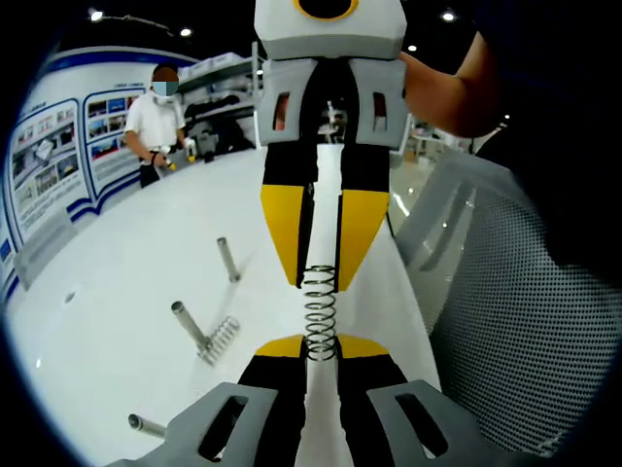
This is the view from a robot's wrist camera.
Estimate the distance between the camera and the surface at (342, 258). Around 0.089 m.
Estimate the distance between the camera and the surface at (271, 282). Around 0.237 m.
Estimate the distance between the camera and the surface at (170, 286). Around 0.224 m.
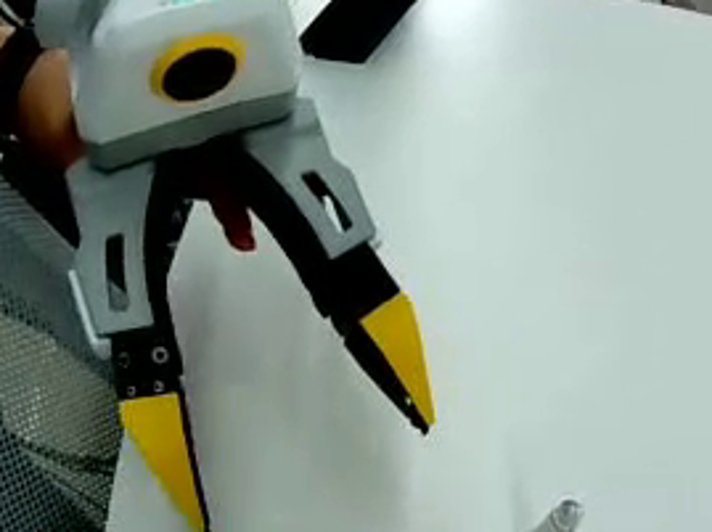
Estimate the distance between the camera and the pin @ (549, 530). Around 0.171 m.
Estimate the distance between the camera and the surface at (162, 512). Around 0.234 m.
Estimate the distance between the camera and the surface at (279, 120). Around 0.203 m.
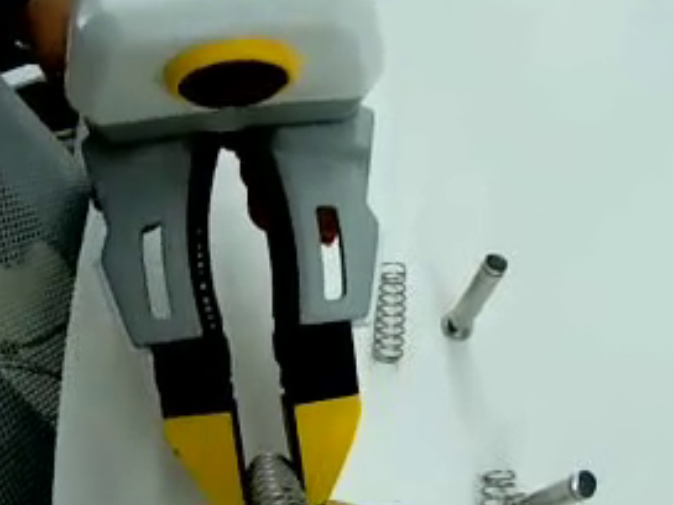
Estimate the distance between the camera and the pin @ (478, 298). Around 0.235 m.
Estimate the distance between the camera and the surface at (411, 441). Around 0.227 m.
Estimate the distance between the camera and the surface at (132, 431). Around 0.213 m.
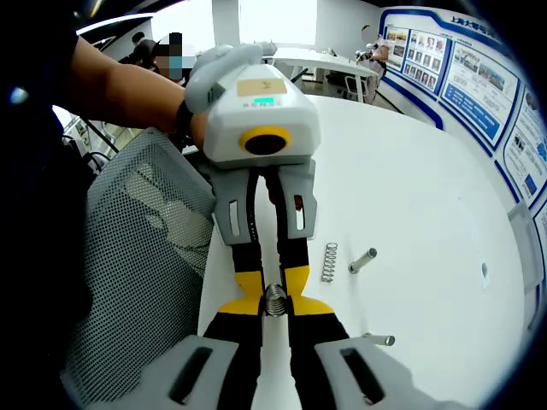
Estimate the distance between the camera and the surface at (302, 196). Around 0.139 m.
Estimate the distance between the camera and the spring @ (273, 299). Around 0.117 m.
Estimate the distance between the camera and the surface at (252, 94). Around 0.075 m.
